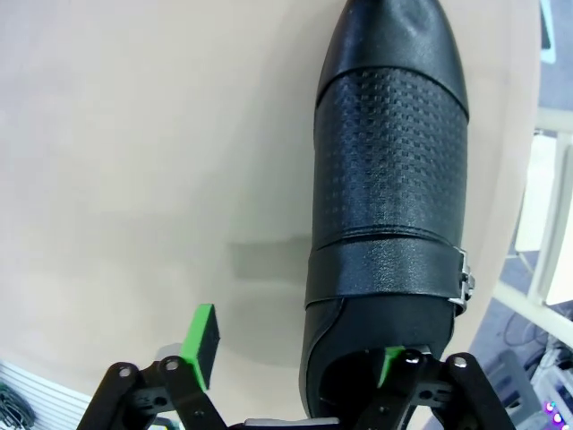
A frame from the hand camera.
Find the depth of point (280, 315).
22.3 centimetres

How far is point (106, 131) from me, looking through this camera?
18.1 centimetres

Is distance camera to point (386, 148) smaller than 30 centimetres?
yep

Between point (517, 208) and point (386, 148), what's the distance?
14.3 centimetres

